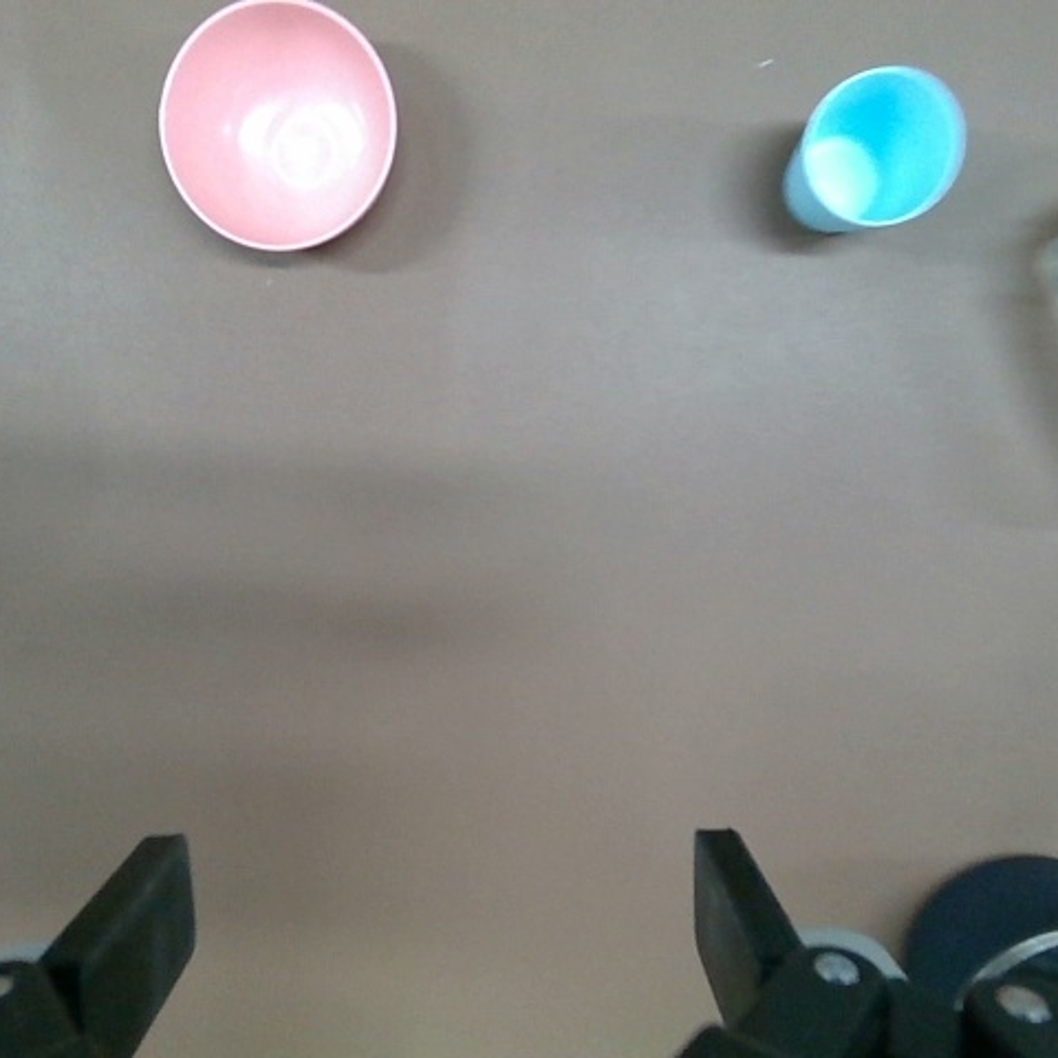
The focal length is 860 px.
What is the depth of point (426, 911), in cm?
61.2
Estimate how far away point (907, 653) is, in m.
0.552
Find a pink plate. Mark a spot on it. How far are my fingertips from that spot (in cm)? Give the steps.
Where the fingertips would meet: pixel (447, 843), depth ≈ 16.4 cm
Pink plate: pixel (281, 100), depth ≈ 50.5 cm
Forward = object depth - fingertip depth = 50.5 - 16.4 = 34.1 cm
Right of the fingertips ≈ -12.2 cm
Down from the fingertips ≈ -31.8 cm
Straight-line distance = √(forward² + right² + down²) = √(34.1² + (-12.2)² + (-31.8)²) = 48.2 cm
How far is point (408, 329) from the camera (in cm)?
54.0
